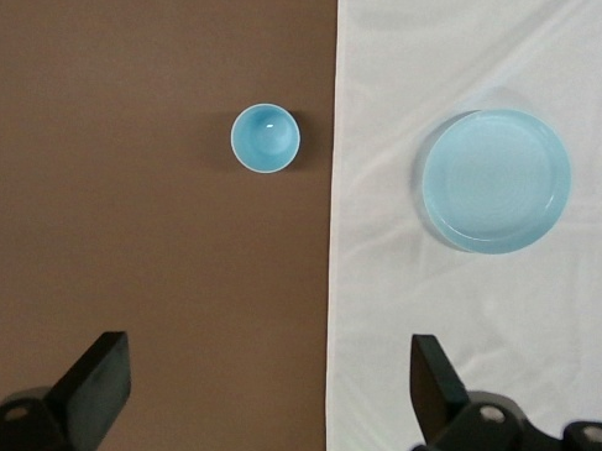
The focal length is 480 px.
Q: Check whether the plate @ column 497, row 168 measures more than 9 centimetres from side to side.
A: Yes
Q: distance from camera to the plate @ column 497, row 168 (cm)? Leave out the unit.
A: 60.2
